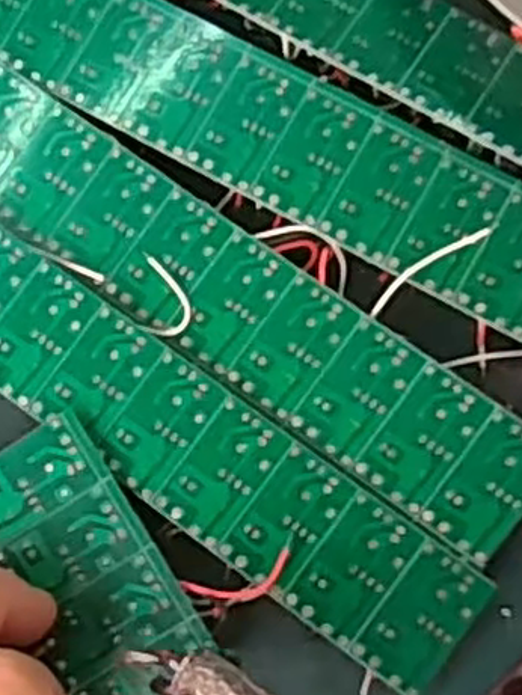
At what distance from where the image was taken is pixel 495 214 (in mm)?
279

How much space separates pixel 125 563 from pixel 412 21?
0.17 m

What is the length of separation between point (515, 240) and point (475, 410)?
48mm

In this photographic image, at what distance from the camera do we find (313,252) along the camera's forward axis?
0.28 m

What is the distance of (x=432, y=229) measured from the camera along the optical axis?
277 mm

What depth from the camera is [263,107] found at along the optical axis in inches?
11.15

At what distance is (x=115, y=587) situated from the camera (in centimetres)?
24.9

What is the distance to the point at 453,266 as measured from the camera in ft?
0.90

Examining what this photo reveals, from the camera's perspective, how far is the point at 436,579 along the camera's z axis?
0.839ft

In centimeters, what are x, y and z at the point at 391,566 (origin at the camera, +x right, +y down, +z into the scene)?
(3.2, 5.5, 25.6)

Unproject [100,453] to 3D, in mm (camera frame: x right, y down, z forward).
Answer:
(-42, 27, 256)

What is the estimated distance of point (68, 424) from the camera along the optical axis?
0.25 meters

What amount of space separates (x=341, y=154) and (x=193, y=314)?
59 mm

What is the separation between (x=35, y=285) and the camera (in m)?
0.26

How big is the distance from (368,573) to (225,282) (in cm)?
8.5

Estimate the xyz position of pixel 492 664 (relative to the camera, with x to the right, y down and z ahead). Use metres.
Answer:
(0.059, 0.082, 0.263)
